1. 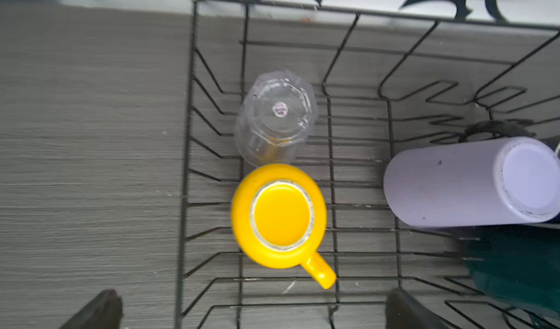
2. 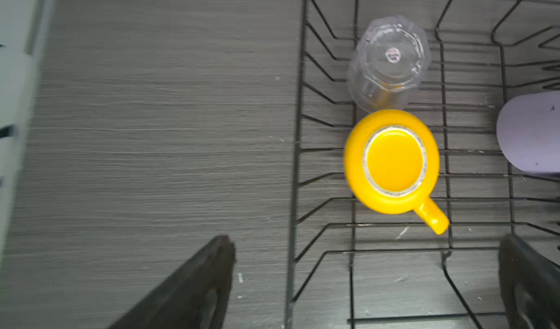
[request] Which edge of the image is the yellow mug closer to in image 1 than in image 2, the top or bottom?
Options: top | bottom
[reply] bottom
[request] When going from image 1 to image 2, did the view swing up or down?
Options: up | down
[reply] down
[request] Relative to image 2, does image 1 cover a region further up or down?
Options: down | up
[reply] up
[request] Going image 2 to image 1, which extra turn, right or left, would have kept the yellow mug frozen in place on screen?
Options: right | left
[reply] left
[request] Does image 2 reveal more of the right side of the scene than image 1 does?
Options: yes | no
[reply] no
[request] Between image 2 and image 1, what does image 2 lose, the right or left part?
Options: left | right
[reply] right
